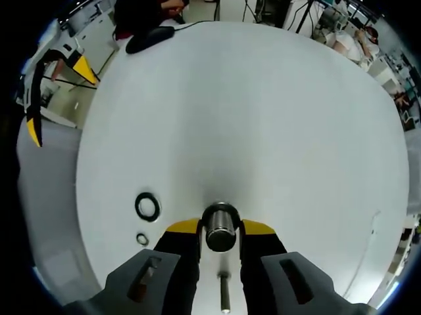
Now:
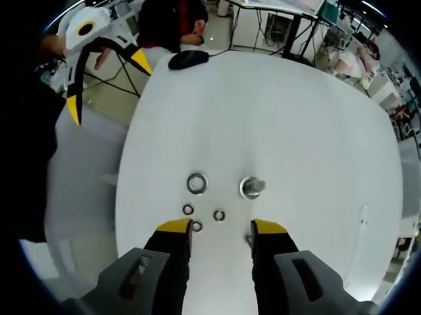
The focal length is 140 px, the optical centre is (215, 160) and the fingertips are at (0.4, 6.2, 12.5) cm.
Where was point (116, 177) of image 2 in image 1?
[76, 191]
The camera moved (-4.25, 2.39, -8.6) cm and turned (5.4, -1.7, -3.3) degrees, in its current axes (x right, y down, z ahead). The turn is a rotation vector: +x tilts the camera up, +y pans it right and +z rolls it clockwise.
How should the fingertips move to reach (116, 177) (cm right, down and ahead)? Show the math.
In image 1: (76, 191)
Lens distortion: too large to triangulate
Estimated depth ~ 24.8 cm
Right of the camera ~ -21.6 cm
Down from the camera ~ 3.7 cm
Offset = (right, down, depth) - fingertips = (-21.6, 3.7, 24.8) - (0.4, 6.2, 12.5) = (-22.0, -2.5, 12.3) cm
Between the fingers? no
